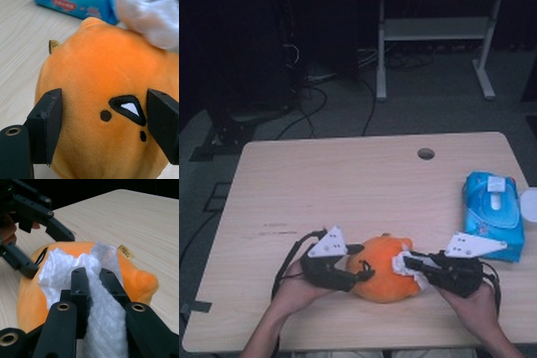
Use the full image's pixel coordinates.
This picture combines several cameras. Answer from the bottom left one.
distance from the spot at pixel (122,320) to the spot at pixel (121,346), in metres? Answer in JSON. Answer: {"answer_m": 0.010}
Identify whichever of the spot at pixel (114,348) and the spot at pixel (75,198) lies farther from the camera. Answer in JSON. Answer: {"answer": "spot at pixel (75,198)"}
What's the 3D distance the spot at pixel (150,211) to the spot at pixel (166,216), in metres? Answer in JSON. Answer: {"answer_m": 0.046}
How much distance separates the camera from the spot at pixel (150,211), in metres? Answer in JSON. Answer: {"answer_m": 0.454}
